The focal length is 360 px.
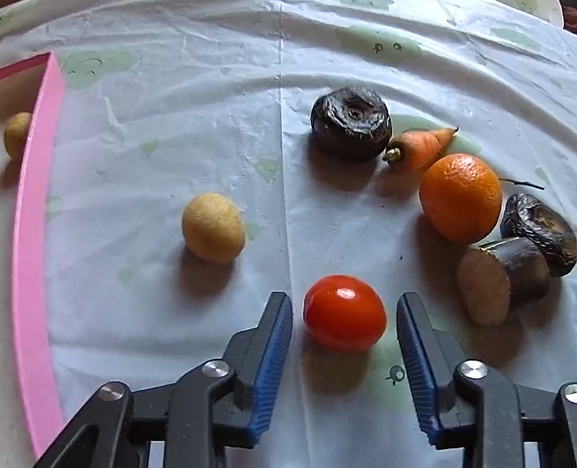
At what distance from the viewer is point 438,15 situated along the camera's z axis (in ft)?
0.910

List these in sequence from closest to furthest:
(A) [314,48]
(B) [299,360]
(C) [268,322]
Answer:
(C) [268,322]
(B) [299,360]
(A) [314,48]

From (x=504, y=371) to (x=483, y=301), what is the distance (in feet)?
0.118

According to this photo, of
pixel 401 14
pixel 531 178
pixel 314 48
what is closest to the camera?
pixel 531 178

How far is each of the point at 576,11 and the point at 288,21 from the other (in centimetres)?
121.1

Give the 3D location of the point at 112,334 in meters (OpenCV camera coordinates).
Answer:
(-0.073, 0.041, 0.129)

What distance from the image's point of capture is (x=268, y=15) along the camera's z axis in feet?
0.781

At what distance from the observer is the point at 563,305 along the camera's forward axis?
141 mm

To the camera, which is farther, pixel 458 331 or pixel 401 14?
pixel 401 14

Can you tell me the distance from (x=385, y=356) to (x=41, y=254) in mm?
157

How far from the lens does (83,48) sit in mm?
215

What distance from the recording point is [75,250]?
0.144 m

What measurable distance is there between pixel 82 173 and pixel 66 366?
0.321ft

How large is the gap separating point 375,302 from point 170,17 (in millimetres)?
261

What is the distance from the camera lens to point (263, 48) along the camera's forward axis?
0.733 feet

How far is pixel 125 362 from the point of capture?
0.124 metres

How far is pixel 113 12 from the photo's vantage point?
234 millimetres

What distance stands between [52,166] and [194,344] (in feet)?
0.423

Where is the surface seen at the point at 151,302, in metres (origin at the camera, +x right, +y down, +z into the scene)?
(-0.057, 0.028, 0.137)

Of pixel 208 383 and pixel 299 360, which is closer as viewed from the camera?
pixel 208 383

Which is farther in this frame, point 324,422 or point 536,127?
point 536,127

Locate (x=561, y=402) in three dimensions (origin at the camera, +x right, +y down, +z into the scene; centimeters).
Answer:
(6.1, 4.1, 5.7)

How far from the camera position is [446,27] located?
26.5cm
